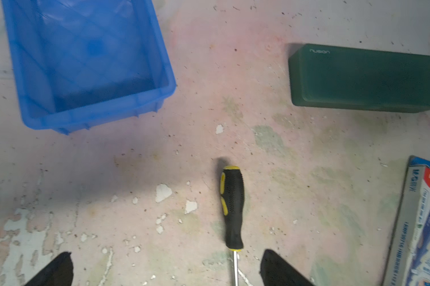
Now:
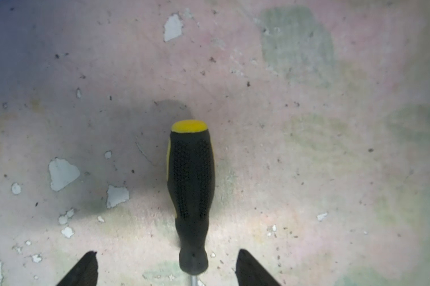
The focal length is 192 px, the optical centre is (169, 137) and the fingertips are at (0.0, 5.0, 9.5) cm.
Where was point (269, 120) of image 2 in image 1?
[262, 170]
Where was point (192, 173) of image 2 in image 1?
[235, 188]
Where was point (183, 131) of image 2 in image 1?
[230, 168]
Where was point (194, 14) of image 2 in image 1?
[227, 125]
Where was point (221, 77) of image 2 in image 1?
[240, 150]
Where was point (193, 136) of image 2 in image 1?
[235, 170]
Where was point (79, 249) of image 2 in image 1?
[165, 242]
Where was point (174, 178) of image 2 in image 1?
[227, 192]
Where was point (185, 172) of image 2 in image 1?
[232, 187]
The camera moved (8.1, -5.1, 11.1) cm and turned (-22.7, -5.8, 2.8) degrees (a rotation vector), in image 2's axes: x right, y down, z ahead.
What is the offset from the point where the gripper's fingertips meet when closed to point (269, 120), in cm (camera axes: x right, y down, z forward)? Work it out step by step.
Match in image 1: (262, 170)
Lens distortion: small, but non-square pixels can throw off triangulation
Estimated depth ≈ 10.6 cm
Right of the camera = (x - centre x) · depth / focal length = (269 - 169) · 10.6 / 192 = 5.5 cm
Down from the camera = (y - centre y) · depth / focal length = (120 - 137) · 10.6 / 192 = -0.9 cm
From the fingertips = (right, down, depth) - fingertips = (5.5, -0.9, 10.6) - (0.0, 5.0, 9.5) = (5.5, -5.9, 1.1) cm
Between the fingers? no
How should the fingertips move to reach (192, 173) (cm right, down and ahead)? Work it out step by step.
Match in image 1: (235, 188)
Lens distortion: small
Without the rotation = (235, 188) rotated by (22.7, 5.8, -2.8) degrees = (257, 107)
Parallax in y = 107 - 173 = -66 px
Pixels from centre = 107 - 137 = -30 px
Depth = (focal length · move down - pixels from centre · move ahead) / parallax = (192 · (-5.1) - (-30) · 11.1) / (-66) = (-979.2 - (-333)) / (-66) = -646.2 / (-66) = 9.8 cm
Right of the camera = (x - centre x) · depth / focal length = (192 - 169) · 9.8 / 192 = 1.2 cm
Down from the camera = (y - centre y) · depth / focal length = (173 - 137) · 9.8 / 192 = 1.8 cm
From the fingertips = (right, down, depth) - fingertips = (1.2, 1.8, 9.8) - (0.0, 5.0, 9.5) = (1.2, -3.2, 0.3) cm
Between the fingers? no
